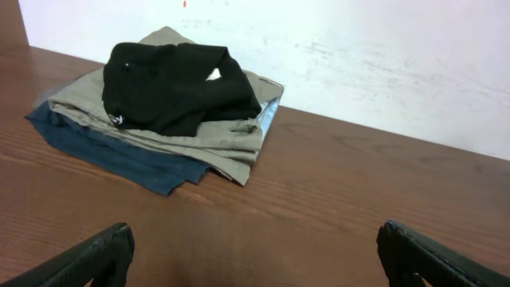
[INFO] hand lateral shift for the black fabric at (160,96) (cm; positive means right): -12.4
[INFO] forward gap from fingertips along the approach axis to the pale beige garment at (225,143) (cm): 23.0
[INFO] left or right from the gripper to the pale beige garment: left
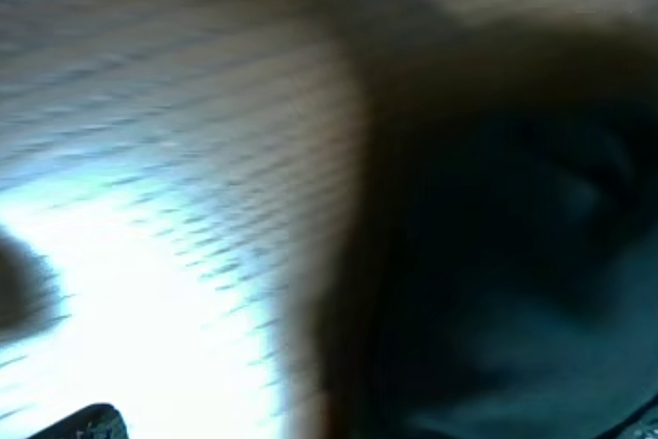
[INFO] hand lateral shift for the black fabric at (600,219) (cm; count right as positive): 4.1
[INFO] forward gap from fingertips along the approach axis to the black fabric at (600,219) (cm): 4.2
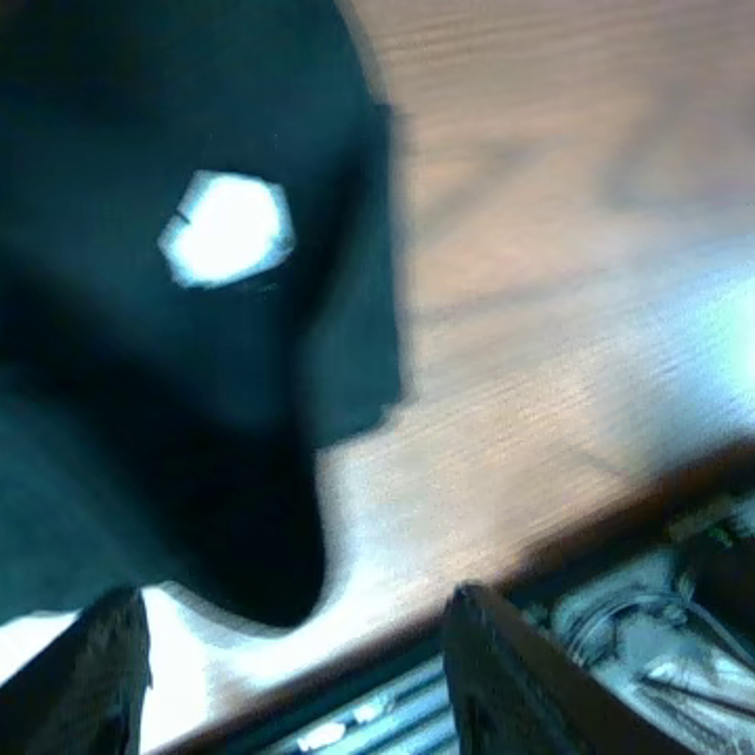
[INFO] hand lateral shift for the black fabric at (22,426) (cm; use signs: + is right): -9.4
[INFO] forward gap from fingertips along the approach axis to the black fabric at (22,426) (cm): 13.0
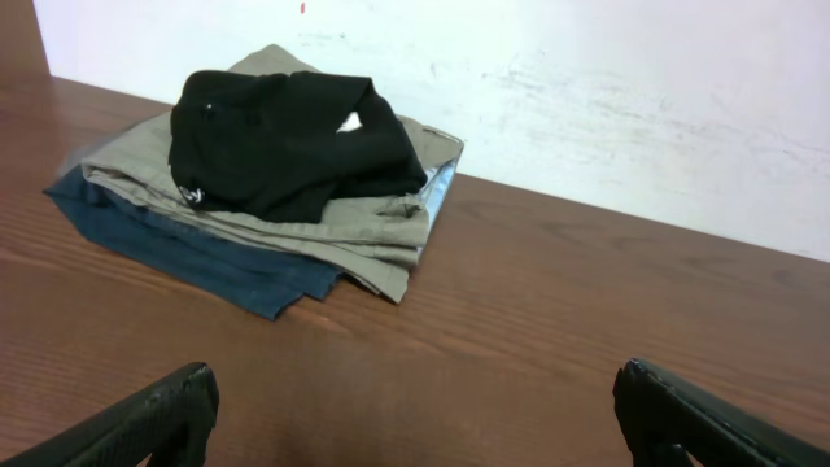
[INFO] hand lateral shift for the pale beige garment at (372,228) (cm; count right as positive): -3.6
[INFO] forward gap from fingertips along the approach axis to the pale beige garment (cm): 23.3
